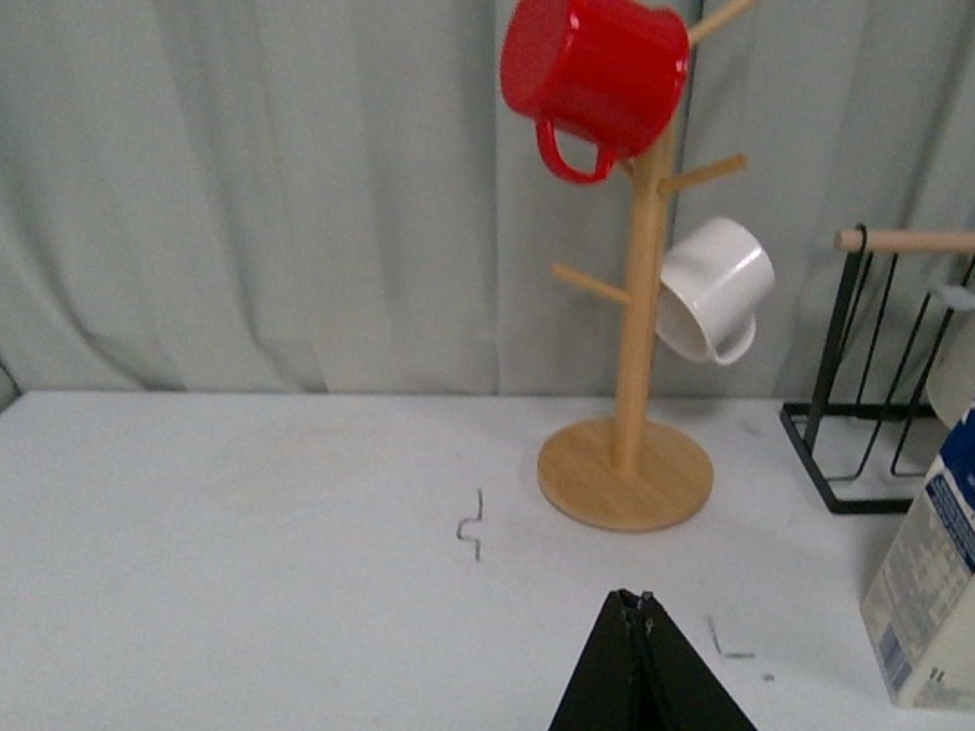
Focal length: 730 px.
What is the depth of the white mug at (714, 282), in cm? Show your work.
Real span ≈ 8.9 cm
Opposite edges: (687, 358), (735, 224)
Apparent span = √((735 − 687)² + (358 − 224)²) = 142 px
Distance from the camera = focal length × real span / apparent span = 730 × 8.9 / 142 = 45.8 cm
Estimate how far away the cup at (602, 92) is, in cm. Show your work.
Real span ≈ 8.4 cm
Opposite edges: (503, 92), (681, 92)
Apparent span = 681 − 503 = 178 px
Distance from the camera = focal length × real span / apparent span = 730 × 8.4 / 178 = 34.4 cm
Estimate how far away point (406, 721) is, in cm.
35.4
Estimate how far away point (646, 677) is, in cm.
8.0
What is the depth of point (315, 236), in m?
0.49
